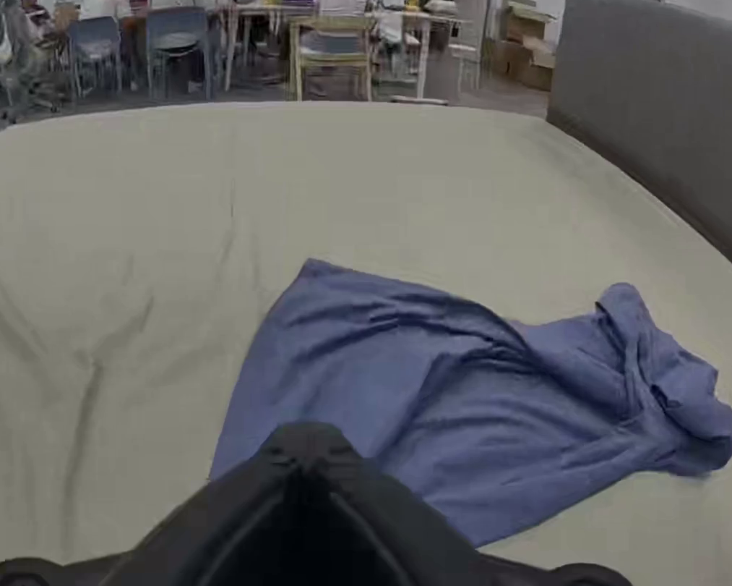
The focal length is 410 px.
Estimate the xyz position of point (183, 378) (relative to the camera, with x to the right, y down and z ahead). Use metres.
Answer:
(-0.184, 0.092, 0.388)

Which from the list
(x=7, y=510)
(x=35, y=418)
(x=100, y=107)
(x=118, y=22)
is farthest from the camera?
(x=100, y=107)

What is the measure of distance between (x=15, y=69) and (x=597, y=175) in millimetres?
3935

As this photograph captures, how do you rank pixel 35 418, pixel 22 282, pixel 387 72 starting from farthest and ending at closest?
pixel 387 72 > pixel 22 282 > pixel 35 418

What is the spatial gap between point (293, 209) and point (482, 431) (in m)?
0.459

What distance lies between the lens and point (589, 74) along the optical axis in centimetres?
109.1

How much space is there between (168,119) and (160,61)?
217.1 centimetres

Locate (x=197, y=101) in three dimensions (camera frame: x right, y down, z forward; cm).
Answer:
(-132.4, -152.7, 284.7)

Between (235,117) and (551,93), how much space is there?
3.658ft

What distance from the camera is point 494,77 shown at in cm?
508.5

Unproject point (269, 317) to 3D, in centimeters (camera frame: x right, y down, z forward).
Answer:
(-11.1, 3.0, 46.9)

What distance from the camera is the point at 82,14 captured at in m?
2.143

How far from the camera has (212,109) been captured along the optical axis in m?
1.097

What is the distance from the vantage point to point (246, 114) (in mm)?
1065

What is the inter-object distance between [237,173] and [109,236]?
0.288m

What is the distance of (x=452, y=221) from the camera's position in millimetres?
689

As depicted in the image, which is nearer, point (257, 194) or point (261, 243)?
point (261, 243)

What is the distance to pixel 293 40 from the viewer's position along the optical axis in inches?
98.97

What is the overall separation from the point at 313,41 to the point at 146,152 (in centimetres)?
217.2

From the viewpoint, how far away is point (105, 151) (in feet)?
2.658

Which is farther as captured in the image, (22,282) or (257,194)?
(257,194)

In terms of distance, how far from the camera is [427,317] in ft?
1.597

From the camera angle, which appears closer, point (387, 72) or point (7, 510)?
point (7, 510)
